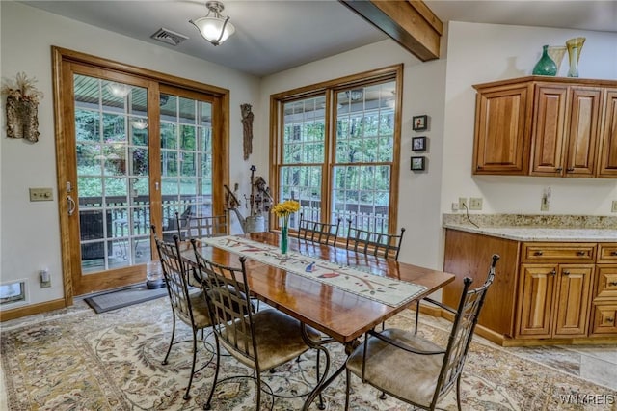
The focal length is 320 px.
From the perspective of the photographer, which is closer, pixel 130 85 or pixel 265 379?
pixel 265 379

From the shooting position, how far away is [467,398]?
1.92 meters

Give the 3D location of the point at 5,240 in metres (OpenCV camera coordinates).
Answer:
(-2.68, 0.31, 2.79)

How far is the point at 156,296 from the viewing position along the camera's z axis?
3.38 meters

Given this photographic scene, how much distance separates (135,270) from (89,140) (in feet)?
5.02

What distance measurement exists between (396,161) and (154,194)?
112 inches

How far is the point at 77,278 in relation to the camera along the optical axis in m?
3.31

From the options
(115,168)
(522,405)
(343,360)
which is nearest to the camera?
(522,405)

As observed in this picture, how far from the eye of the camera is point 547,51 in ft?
8.95

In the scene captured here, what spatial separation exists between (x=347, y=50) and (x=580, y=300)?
3260 millimetres

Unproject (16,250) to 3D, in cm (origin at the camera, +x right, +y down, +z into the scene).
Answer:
(-264, 41, 285)

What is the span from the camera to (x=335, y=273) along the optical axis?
1.94 metres

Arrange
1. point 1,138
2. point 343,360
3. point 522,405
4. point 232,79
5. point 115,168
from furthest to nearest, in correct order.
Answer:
1. point 232,79
2. point 115,168
3. point 1,138
4. point 343,360
5. point 522,405

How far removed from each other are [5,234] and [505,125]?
14.8 feet

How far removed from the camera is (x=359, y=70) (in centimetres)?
355

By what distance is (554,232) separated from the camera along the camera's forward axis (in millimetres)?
2688

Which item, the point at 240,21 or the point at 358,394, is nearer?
the point at 358,394

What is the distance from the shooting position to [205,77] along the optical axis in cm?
408

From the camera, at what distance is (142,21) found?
3.04 metres

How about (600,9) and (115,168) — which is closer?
(600,9)

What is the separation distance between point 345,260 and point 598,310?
2.15 m

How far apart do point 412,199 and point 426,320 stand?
1.17 meters

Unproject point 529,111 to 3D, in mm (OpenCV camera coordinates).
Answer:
(1844, -783, 2631)
